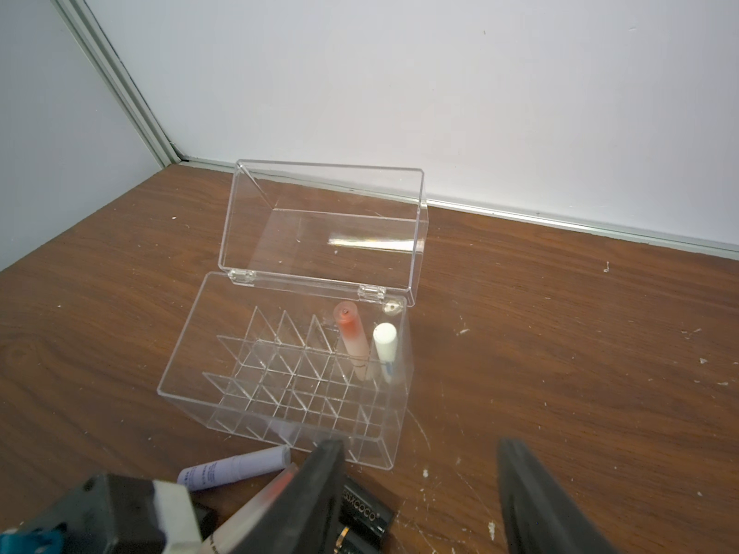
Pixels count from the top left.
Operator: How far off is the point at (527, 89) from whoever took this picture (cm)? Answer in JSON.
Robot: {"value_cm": 35.0}
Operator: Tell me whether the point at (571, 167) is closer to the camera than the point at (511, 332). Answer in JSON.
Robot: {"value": false}
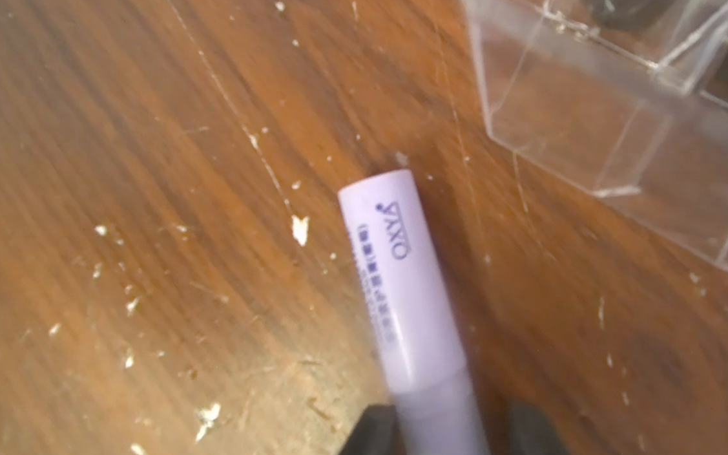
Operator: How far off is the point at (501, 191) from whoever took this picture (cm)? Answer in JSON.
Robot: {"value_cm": 10.2}
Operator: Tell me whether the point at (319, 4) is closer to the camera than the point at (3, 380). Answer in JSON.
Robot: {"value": true}
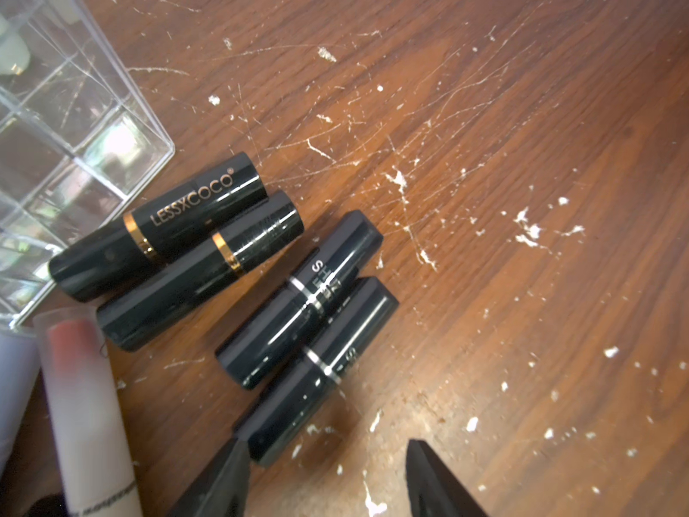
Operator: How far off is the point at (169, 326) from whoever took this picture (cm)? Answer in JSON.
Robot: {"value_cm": 10.4}
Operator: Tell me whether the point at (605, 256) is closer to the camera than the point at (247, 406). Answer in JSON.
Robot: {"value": false}
